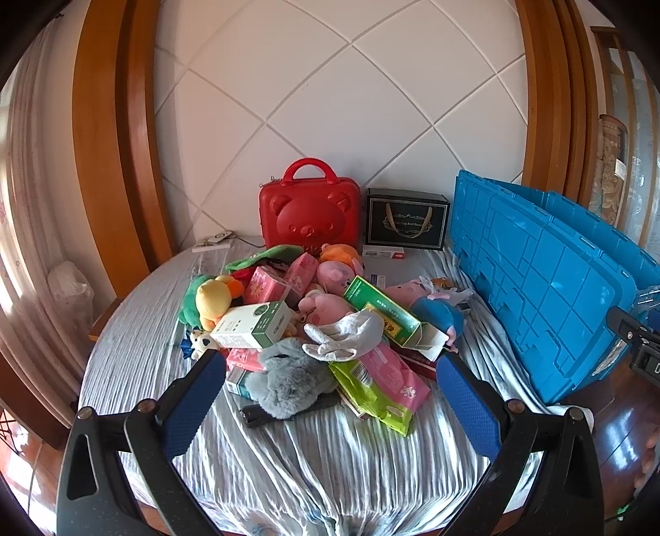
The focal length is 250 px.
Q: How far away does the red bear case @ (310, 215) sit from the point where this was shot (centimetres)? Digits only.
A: 66.9
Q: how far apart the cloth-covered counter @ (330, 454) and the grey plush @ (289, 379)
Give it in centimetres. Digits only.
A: 12.8
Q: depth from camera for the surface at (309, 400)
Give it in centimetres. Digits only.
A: 32.4
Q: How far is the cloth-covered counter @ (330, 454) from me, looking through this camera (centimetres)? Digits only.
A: 30.0
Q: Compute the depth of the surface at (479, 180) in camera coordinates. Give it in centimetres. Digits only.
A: 48.8
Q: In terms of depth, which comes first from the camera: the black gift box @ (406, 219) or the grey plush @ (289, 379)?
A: grey plush
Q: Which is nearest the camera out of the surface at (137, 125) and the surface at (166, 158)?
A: surface at (137, 125)
